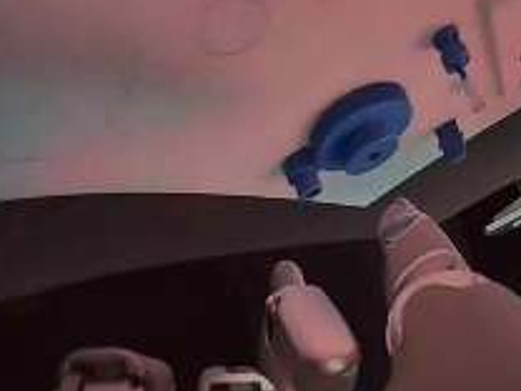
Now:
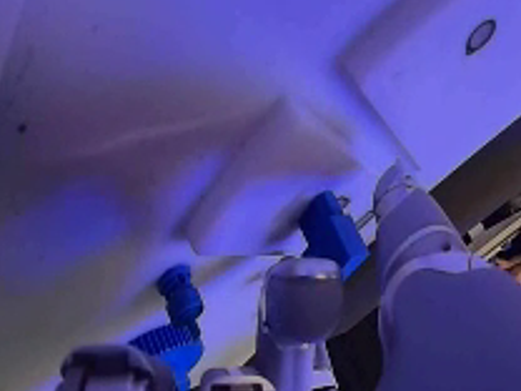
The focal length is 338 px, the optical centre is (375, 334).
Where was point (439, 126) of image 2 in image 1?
out of view
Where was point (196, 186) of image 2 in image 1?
out of view
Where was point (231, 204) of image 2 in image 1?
out of view
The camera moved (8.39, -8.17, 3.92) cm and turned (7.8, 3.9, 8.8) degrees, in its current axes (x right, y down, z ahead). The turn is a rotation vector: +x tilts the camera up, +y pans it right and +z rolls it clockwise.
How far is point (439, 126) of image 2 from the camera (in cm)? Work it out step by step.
Match in image 1: out of view, so can't triangulate
Depth by eye ≈ 13.8 cm
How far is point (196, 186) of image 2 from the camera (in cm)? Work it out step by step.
Match in image 1: out of view, so can't triangulate
Depth by eye ≈ 8.6 cm
